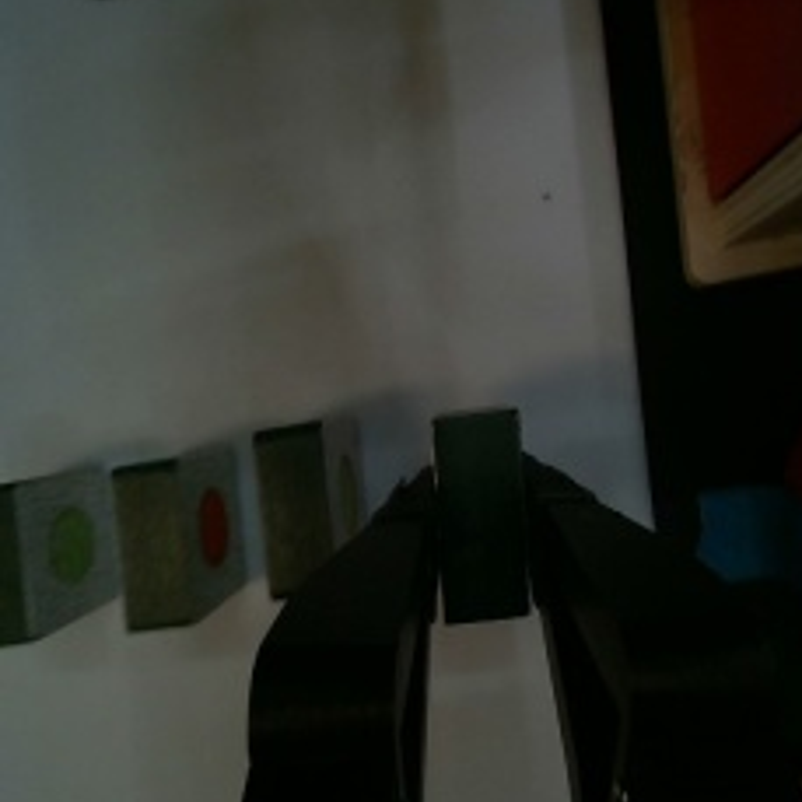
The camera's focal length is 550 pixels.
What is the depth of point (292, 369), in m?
0.189
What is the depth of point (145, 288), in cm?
19.3
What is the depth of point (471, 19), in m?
0.183
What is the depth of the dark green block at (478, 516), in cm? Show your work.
Physical size ≈ 1.8 cm
Edge pixels: (437, 518), (521, 514)
Size in pixels = √((521 − 437)² + (518 − 514)²) = 84 px
Distance = focal length × physical size ÷ size in pixels = 550 × 1.8 ÷ 84 = 11.8 cm
